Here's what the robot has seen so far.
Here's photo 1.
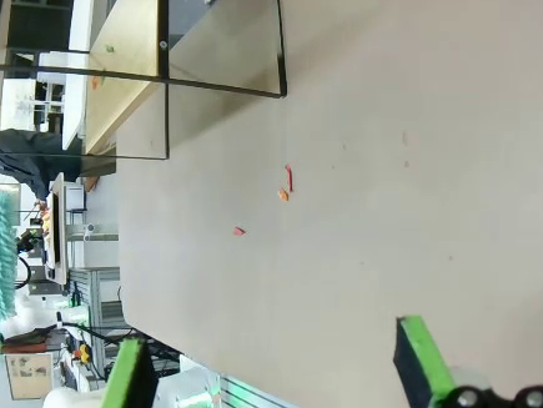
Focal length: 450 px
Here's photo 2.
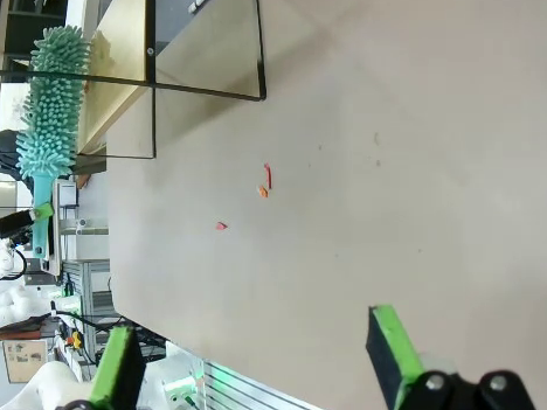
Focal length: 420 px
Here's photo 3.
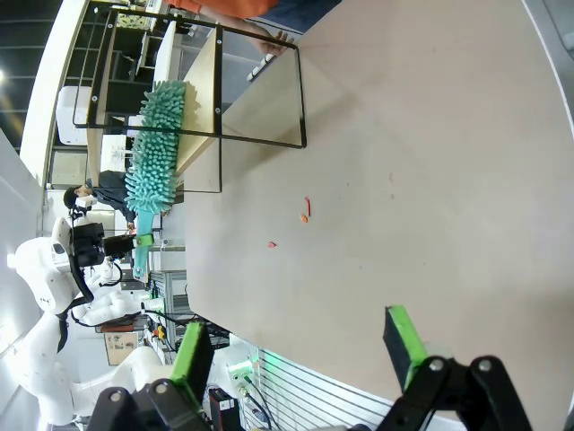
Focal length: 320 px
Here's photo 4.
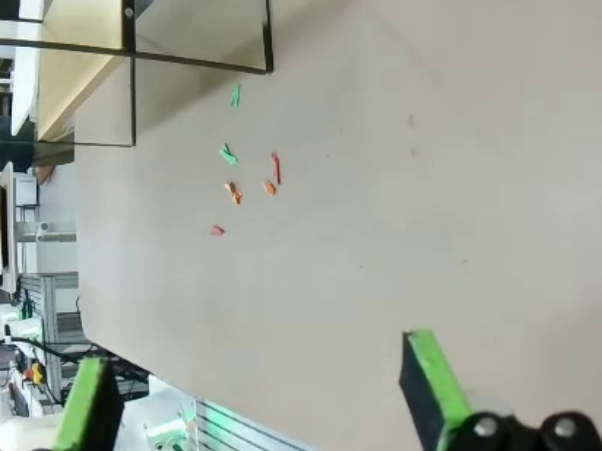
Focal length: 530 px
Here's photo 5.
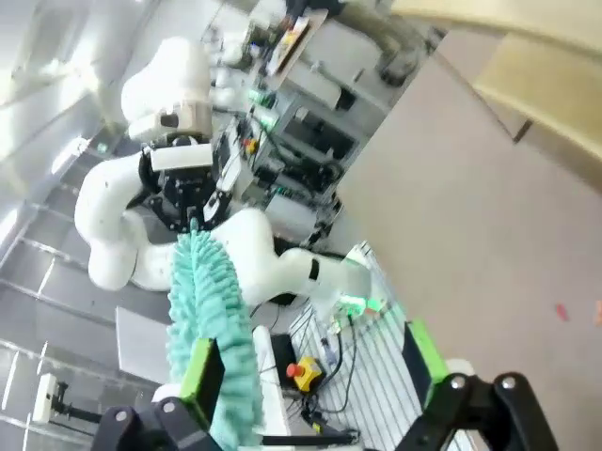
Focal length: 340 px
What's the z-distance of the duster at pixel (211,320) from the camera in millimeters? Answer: about 274mm
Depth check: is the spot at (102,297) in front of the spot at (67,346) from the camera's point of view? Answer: no
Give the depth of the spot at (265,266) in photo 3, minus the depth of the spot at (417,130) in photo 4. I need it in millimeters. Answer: 265mm
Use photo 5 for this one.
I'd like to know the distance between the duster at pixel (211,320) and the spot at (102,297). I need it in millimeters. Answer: about 3397mm
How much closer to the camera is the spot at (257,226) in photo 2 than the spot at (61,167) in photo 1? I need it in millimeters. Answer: 1988mm
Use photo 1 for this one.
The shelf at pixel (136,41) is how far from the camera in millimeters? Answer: about 498mm
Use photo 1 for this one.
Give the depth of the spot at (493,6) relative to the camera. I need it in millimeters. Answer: about 296mm
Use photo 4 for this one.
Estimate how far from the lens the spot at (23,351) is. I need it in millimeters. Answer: about 2438mm
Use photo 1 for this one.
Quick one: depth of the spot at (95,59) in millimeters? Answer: about 710mm
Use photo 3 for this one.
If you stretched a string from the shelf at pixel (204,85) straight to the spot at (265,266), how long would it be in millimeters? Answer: about 362mm
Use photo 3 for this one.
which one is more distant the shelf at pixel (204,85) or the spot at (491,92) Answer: the shelf at pixel (204,85)
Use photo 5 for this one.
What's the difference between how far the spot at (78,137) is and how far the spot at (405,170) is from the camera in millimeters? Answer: about 3197mm
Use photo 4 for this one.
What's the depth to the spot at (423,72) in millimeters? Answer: about 372mm
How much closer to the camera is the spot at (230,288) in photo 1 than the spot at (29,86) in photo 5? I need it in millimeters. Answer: 1343mm
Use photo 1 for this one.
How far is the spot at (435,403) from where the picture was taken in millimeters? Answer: about 95mm
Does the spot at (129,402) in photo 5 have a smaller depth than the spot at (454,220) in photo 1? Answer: no
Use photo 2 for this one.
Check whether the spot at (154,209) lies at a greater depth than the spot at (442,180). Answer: yes
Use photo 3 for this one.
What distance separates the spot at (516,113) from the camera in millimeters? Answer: about 238mm
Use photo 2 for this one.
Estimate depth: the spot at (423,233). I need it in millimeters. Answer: about 345mm
